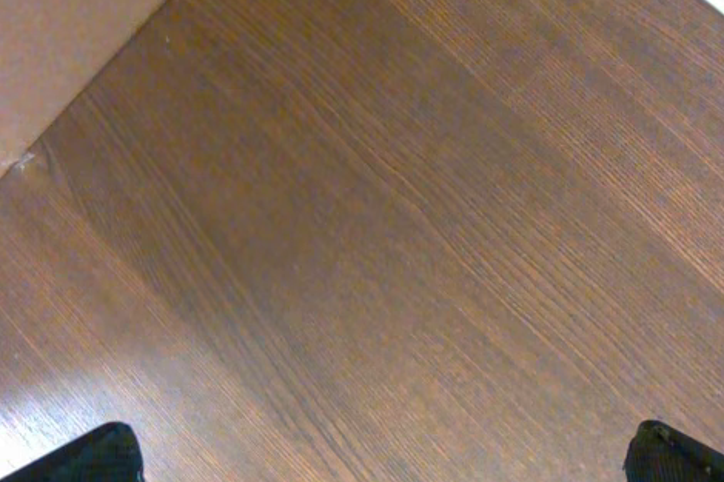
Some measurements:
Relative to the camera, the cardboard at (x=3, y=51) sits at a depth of 33 cm.
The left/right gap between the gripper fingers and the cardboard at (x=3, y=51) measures 26 cm left.
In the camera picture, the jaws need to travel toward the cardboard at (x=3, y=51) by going up.
